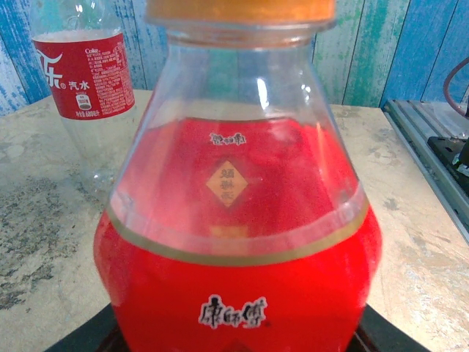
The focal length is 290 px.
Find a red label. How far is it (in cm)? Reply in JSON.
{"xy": [86, 72], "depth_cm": 23.1}
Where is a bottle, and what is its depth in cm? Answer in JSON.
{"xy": [77, 34], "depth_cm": 21.8}
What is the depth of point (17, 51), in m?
0.560
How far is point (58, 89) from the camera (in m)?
0.238
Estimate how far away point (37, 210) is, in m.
0.309
